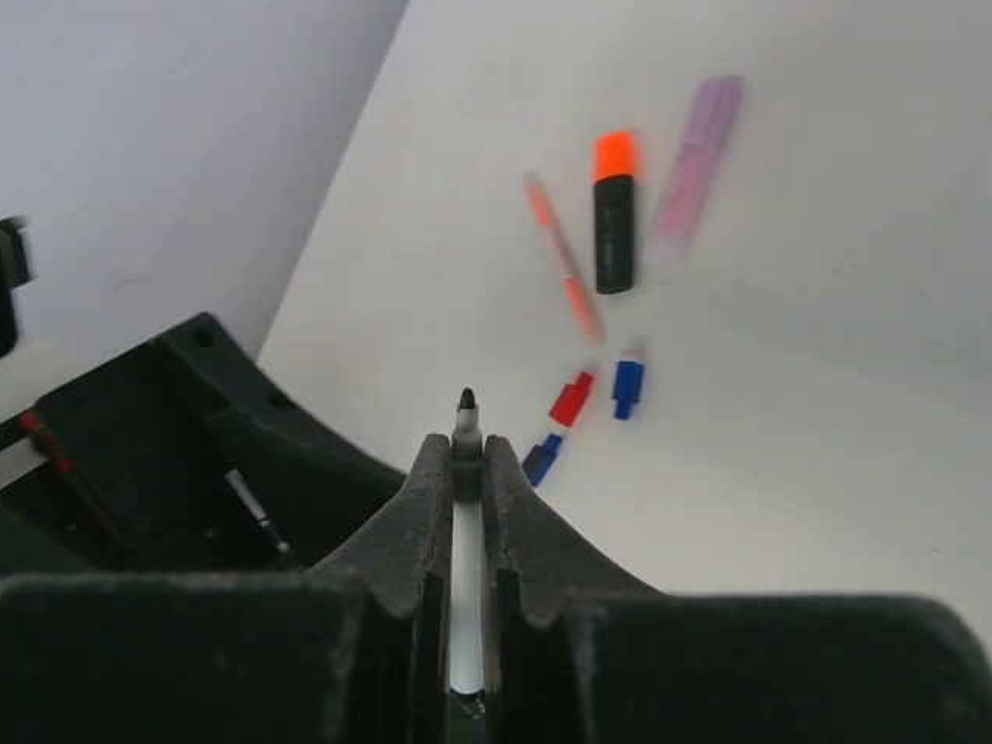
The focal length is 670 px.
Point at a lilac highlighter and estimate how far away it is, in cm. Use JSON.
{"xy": [716, 99], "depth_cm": 38.5}
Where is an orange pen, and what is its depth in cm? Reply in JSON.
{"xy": [538, 200], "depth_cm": 47.3}
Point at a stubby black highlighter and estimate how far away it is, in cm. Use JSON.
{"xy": [616, 148], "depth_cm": 42.4}
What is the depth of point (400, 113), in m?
0.617
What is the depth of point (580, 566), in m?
0.079
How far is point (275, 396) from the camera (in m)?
0.210
